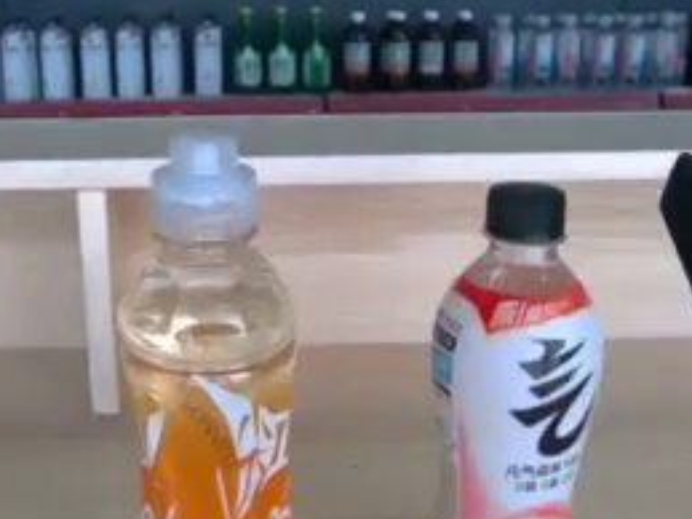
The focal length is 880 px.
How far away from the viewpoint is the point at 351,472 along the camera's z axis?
54.4 centimetres

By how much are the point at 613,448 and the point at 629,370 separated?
8.4cm

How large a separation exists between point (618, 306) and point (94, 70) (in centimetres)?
157.2

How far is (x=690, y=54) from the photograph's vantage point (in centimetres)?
207.2

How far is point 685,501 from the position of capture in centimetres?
48.1

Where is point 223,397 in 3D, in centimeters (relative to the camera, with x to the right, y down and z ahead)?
(-3.7, 4.1, 26.1)

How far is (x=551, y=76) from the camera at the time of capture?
201.3cm

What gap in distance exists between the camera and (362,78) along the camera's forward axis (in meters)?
1.983

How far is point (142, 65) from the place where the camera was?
1962 mm

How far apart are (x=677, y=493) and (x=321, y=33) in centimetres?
164.5

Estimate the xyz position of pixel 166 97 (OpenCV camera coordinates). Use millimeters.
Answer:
(-409, -369, 1973)

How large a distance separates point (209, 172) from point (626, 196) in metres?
0.402

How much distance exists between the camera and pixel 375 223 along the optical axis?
0.670 m

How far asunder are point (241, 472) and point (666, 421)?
1.152ft

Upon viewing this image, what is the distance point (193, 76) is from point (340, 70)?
1.121ft

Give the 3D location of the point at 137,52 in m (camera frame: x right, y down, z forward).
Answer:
(-0.470, -0.467, 1.934)

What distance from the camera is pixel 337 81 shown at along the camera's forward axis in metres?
2.030

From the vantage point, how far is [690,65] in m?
2.071
